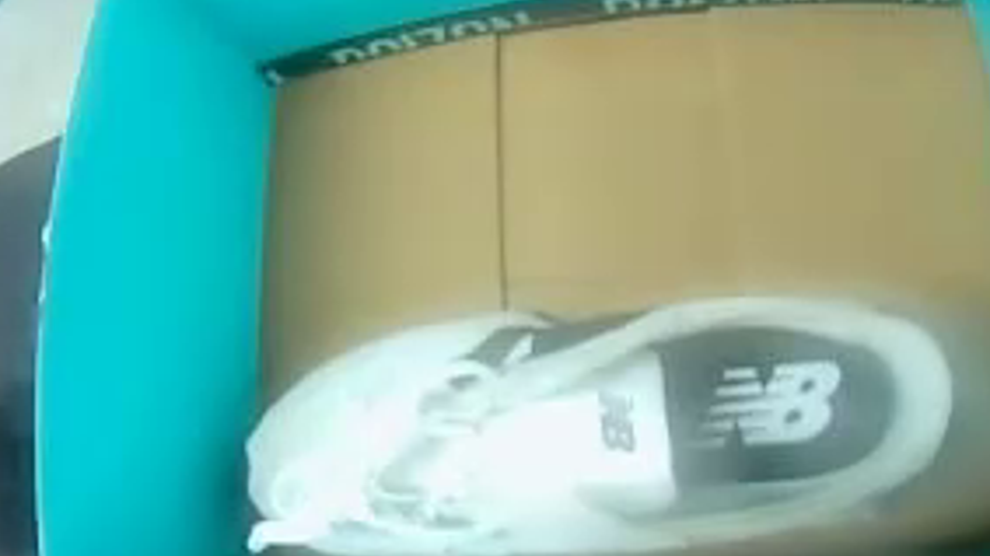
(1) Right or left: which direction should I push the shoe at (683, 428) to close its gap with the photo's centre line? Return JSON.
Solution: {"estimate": "left"}
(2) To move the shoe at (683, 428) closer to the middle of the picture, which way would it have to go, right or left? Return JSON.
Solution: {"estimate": "left"}
